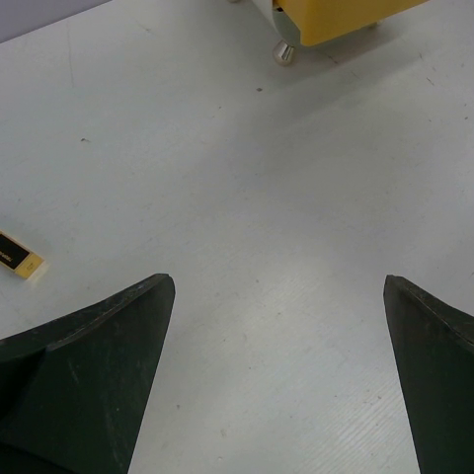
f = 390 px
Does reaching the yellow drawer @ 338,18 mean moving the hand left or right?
Right
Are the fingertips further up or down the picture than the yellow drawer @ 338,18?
Down
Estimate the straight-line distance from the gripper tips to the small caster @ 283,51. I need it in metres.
0.421 m
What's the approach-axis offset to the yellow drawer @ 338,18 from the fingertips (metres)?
0.315 m
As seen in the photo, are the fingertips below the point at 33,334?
No
